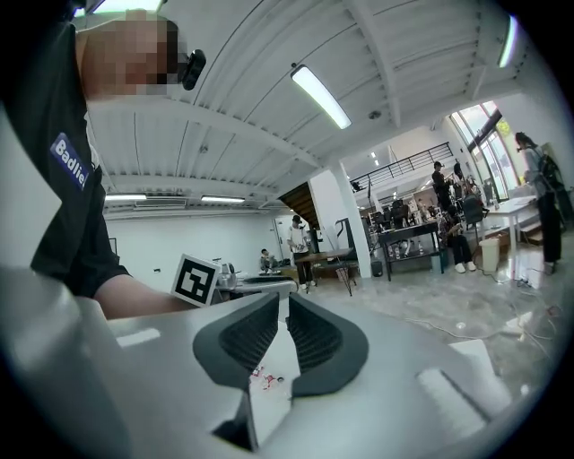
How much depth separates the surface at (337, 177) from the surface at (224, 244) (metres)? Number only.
1.36

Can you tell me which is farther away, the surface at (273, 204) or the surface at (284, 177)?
surface at (273, 204)

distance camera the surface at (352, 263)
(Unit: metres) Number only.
2.88

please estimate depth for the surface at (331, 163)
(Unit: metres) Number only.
2.91

